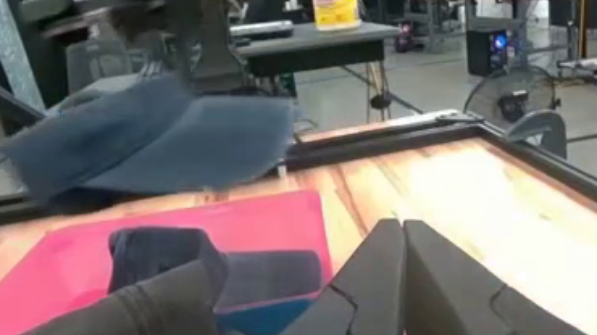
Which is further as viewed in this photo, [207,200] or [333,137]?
[333,137]

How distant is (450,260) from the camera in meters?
0.082

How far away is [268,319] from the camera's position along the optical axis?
330 millimetres

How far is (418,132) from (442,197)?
227mm

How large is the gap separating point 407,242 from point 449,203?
521mm

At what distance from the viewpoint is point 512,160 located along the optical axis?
67.6 centimetres

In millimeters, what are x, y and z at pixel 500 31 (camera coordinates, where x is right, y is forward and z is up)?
(1717, 4227, 1154)

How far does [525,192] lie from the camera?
581 millimetres

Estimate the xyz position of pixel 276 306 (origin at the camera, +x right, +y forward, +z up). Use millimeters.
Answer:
(-13, 329, -86)

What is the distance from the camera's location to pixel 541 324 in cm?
6.2

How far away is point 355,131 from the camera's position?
87.8 cm

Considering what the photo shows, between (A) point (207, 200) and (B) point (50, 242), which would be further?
(A) point (207, 200)

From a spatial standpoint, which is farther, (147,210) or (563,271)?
(147,210)

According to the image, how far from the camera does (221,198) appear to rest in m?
0.709

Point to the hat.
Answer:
[149,136]

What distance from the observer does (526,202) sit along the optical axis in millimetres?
555

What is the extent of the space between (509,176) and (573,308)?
0.883ft

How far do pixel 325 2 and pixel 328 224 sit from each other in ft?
2.480
